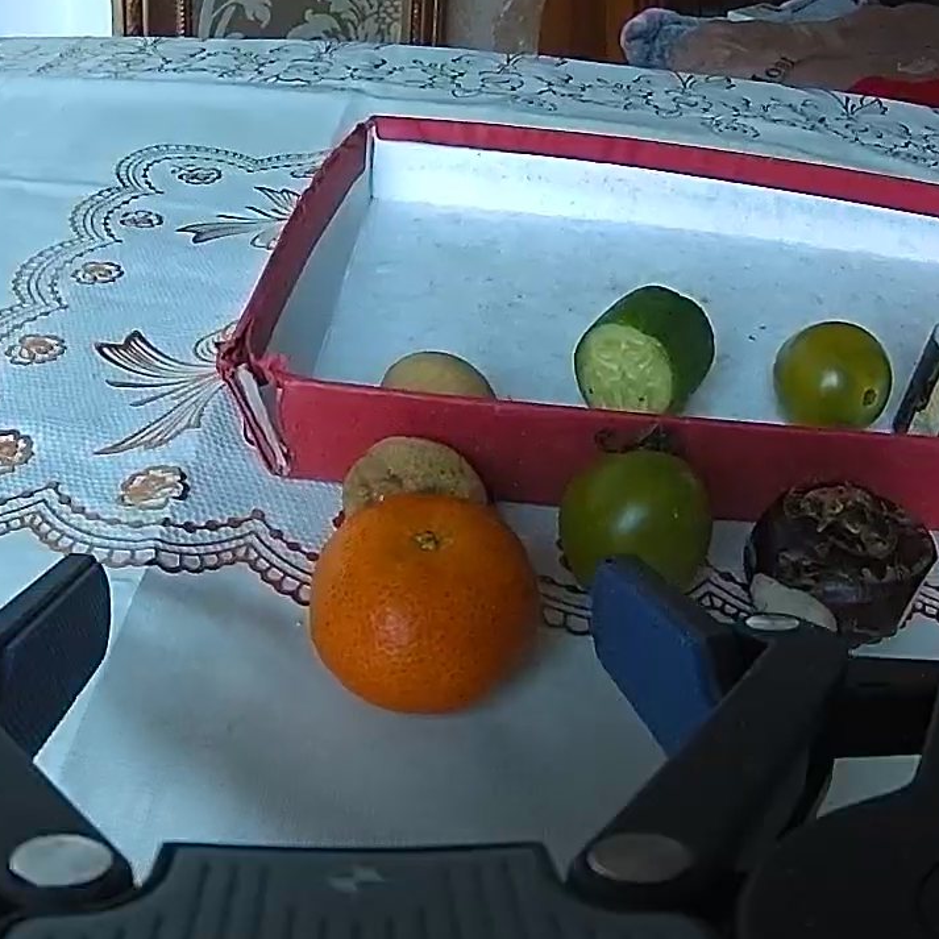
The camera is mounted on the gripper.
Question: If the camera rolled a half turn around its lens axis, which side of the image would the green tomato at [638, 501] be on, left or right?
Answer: left

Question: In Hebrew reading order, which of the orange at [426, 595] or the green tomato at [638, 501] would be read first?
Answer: the green tomato

